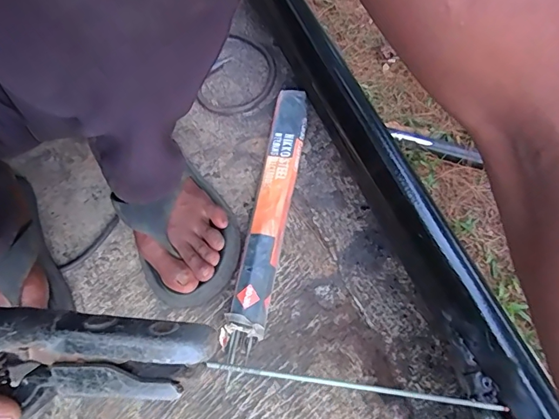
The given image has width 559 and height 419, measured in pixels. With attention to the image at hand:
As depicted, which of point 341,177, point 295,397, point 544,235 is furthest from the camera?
point 341,177

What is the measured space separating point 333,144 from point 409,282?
0.616 ft

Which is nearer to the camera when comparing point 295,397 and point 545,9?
point 545,9

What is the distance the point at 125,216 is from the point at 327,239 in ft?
0.711

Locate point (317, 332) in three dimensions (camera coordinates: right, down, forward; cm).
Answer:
(3.9, 12.4, 43.6)

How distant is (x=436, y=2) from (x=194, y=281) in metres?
0.359

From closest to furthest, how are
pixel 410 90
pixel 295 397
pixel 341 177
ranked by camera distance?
pixel 295 397 < pixel 341 177 < pixel 410 90

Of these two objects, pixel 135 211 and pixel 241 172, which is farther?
pixel 241 172

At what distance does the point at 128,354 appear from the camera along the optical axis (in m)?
0.207

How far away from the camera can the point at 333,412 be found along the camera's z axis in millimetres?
403

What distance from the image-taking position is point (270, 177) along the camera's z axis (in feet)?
1.590

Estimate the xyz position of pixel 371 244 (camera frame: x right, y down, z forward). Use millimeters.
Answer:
(101, 38, 473)

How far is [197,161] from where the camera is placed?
1.773 feet

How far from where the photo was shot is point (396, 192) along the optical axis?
0.404m

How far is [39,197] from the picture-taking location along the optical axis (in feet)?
1.736

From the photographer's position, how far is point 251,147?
540 mm

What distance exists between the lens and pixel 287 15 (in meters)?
0.523

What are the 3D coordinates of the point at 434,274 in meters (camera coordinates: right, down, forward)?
(0.135, 0.056, 0.376)

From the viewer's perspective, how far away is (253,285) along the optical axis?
42.3 cm

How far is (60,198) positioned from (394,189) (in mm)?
397

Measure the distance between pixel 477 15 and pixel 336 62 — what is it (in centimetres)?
36.4

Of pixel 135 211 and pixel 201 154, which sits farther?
pixel 201 154

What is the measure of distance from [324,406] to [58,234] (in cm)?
35.3
